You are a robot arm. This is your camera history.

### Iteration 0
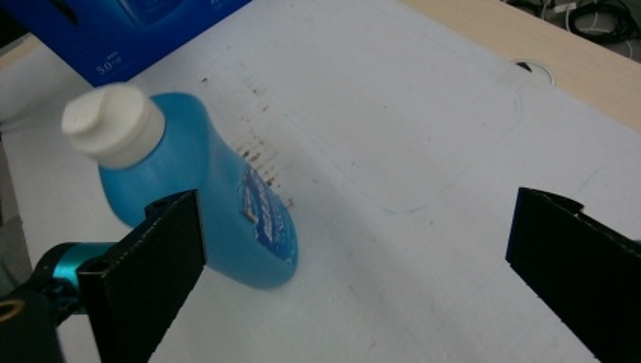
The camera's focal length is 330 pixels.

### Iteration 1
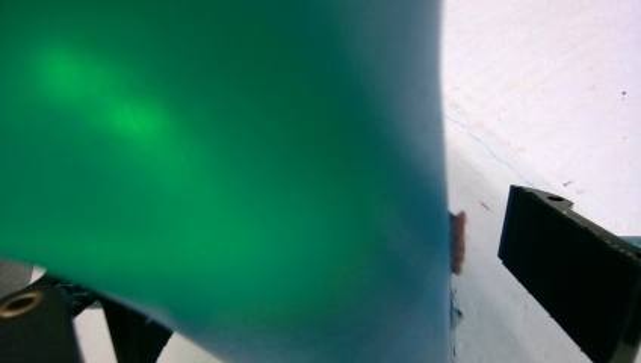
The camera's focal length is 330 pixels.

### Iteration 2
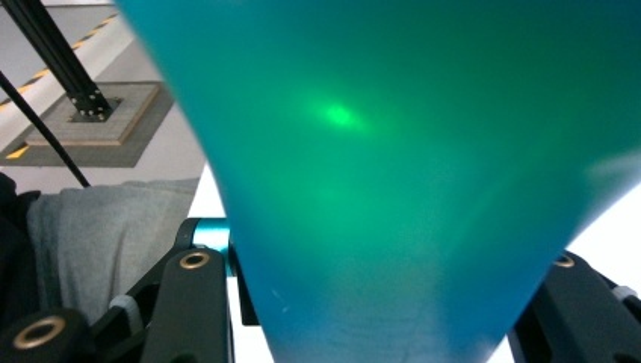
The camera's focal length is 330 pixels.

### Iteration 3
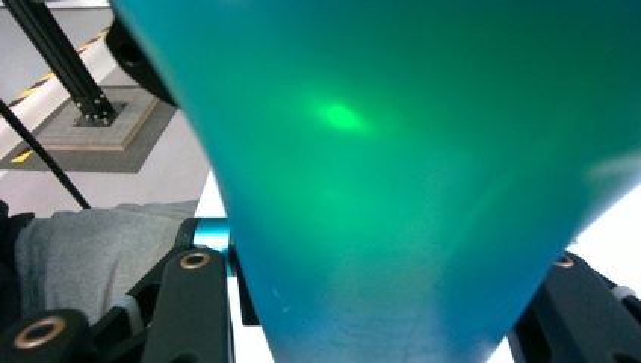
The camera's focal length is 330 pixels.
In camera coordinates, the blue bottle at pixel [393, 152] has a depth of 39 mm.
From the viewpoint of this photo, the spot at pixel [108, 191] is 1149 mm away.
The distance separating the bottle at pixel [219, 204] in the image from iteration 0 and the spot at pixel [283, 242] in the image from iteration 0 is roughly 91 mm.
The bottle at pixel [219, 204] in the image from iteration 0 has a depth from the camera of 166 mm.
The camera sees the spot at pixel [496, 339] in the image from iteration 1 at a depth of 129 mm.
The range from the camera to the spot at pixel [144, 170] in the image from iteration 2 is 1205 mm.
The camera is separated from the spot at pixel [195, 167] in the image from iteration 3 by 1222 mm.
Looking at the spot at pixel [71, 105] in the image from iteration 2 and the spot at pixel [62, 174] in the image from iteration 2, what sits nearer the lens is the spot at pixel [62, 174] in the image from iteration 2.
